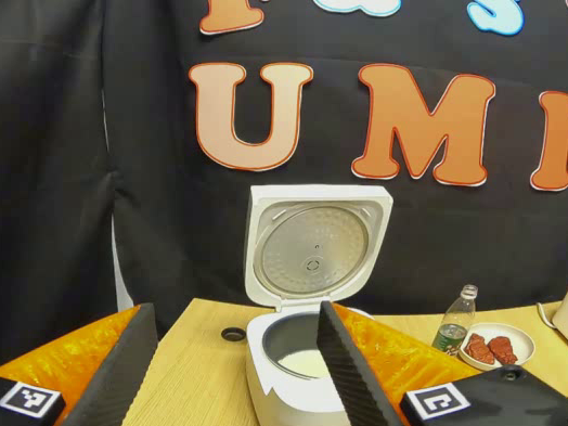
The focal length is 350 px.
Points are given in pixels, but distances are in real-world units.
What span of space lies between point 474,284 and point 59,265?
1.146m

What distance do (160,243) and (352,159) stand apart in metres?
0.638

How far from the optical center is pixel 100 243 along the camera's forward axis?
0.946 meters

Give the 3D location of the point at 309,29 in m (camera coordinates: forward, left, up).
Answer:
(0.763, -0.079, 0.518)

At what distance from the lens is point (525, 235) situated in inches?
32.41

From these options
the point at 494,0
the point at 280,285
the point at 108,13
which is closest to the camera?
the point at 280,285

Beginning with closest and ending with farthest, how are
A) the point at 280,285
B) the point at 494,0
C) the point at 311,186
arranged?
the point at 311,186 → the point at 280,285 → the point at 494,0

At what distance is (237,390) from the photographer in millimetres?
568

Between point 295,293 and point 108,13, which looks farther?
point 108,13

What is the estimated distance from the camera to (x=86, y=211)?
880 millimetres

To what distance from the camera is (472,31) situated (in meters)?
0.696

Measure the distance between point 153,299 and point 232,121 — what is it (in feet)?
2.347

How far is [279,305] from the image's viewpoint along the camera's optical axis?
0.586 meters

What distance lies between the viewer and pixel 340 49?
0.765 meters

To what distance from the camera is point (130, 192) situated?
980 millimetres

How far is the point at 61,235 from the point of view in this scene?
0.787 m

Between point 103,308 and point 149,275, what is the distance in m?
0.203

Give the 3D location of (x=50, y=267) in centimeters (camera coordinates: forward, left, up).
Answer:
(74.5, 59.3, -18.3)

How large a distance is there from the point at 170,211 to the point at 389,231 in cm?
62.8

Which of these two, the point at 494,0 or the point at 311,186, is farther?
the point at 494,0

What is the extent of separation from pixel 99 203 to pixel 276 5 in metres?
0.814

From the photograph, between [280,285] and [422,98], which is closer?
[280,285]

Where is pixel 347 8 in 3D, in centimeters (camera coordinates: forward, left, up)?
(73.2, -18.3, 58.0)
